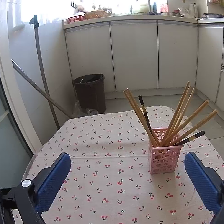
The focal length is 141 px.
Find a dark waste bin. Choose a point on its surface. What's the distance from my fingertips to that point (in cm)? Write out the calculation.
Where the fingertips would meet: at (127, 151), depth ≈ 13.1 cm
Dark waste bin: at (89, 93), depth ≈ 99.9 cm
Ahead = object depth - fingertip depth = 99.9 - 13.1 = 86.8 cm
Right of the fingertips ≈ -28.4 cm
Down from the fingertips ≈ -19.6 cm
Distance = √(ahead² + right² + down²) = √(86.8² + (-28.4)² + (-19.6)²) = 93.4 cm
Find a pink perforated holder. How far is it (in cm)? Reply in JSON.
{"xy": [164, 159], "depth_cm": 31.2}
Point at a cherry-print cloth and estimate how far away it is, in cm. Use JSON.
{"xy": [105, 185], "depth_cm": 32.4}
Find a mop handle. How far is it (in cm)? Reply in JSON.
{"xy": [40, 64], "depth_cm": 55.6}
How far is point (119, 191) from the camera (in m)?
0.307
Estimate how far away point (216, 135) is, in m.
0.812
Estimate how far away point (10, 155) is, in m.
0.329
